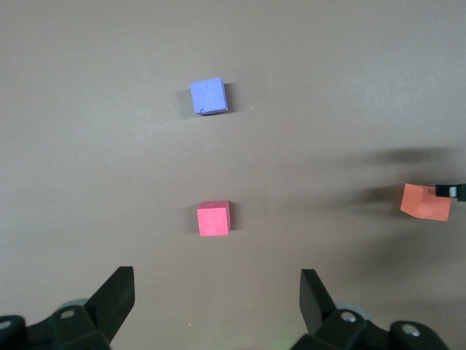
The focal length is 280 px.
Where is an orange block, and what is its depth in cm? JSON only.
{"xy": [425, 201], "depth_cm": 54.6}
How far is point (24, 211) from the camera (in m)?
0.657
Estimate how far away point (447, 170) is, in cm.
59.1
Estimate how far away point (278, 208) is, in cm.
62.3
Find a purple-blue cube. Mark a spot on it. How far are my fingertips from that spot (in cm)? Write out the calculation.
Where the fingertips would meet: pixel (217, 284), depth: about 16.4 cm
Purple-blue cube: pixel (208, 96), depth: about 53.7 cm
Forward = object depth - fingertip depth = 53.7 - 16.4 = 37.3 cm
Right of the fingertips: about -4.0 cm
Down from the fingertips: about -21.7 cm
Distance = sqrt(forward^2 + right^2 + down^2) = sqrt(37.3^2 + (-4.0)^2 + (-21.7)^2) = 43.3 cm
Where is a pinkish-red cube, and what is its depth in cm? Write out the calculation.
Position in the image: (212, 218)
Edge pixels: (213, 201), (214, 235)
Size in pixels = sqrt((214 - 213)^2 + (235 - 201)^2) = 34 px
Actual size: about 7.1 cm
Distance from the camera = focal length * actual size / size in pixels = 280 * 7.1 / 34 = 58.5 cm
